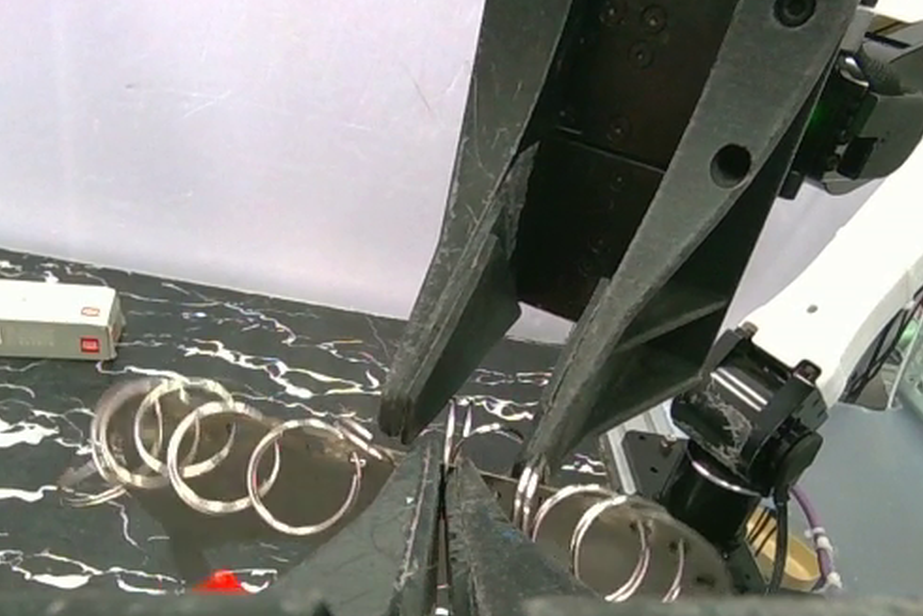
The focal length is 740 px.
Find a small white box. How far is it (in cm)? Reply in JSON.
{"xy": [17, 319], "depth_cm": 51.8}
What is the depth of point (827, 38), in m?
0.15
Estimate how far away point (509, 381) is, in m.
0.65
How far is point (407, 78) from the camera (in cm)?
61.9
